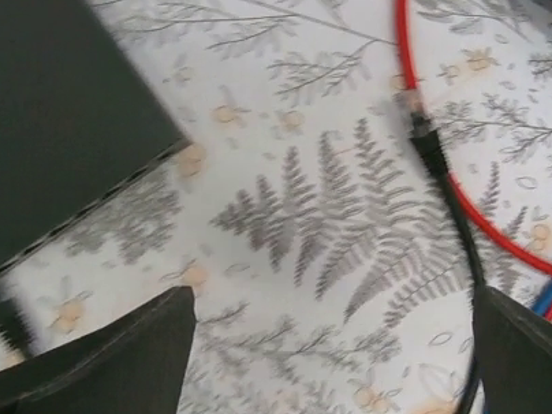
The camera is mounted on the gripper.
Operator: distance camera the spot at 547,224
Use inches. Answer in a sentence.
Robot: The spot at 547,224 sits 10.4 in from the camera.
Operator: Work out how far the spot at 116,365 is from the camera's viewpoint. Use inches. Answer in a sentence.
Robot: The estimated depth of the spot at 116,365 from the camera is 3.9 in.
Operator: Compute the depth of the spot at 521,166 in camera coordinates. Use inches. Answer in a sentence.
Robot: Seen from the camera, the spot at 521,166 lies at a depth of 10.4 in.
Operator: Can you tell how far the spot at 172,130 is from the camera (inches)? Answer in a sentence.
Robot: Along the camera's viewing axis, the spot at 172,130 is 9.5 in out.
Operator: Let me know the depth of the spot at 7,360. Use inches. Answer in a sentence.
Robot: The spot at 7,360 is at a depth of 10.6 in.
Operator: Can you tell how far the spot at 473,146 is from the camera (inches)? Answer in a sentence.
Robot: The camera sees the spot at 473,146 at a depth of 10.4 in.
